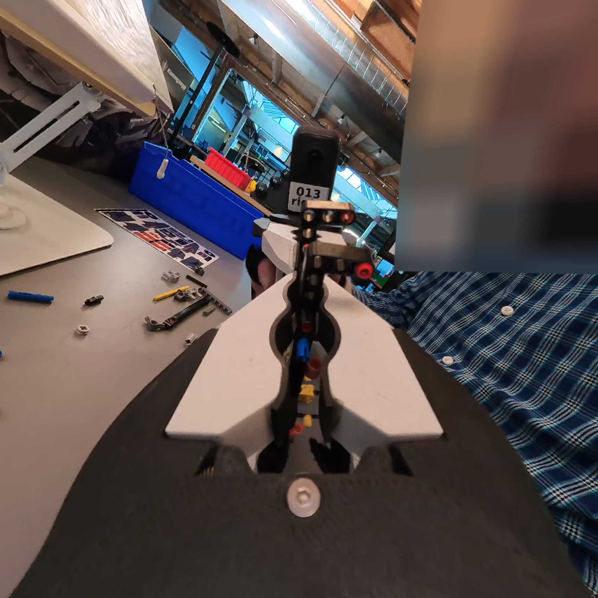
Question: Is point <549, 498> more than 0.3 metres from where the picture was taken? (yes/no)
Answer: No

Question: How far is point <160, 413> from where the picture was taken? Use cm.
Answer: Roughly 6.8 centimetres

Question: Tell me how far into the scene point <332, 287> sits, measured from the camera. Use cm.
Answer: Roughly 11.8 centimetres

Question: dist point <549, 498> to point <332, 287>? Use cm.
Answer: Roughly 21.2 centimetres

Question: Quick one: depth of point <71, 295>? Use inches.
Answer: Roughly 9.4 inches

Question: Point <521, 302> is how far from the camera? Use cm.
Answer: Roughly 27.0 centimetres

